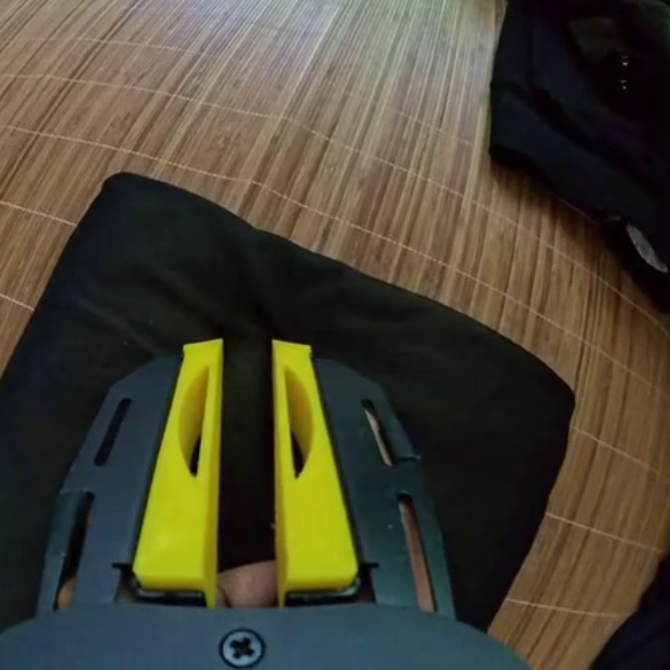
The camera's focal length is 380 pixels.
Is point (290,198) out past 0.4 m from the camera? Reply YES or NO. NO
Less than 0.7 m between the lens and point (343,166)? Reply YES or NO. YES
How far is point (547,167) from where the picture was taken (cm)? 33.9 cm
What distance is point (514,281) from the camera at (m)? 0.330 m
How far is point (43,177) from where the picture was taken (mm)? 260 mm
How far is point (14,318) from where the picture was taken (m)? 0.237 m
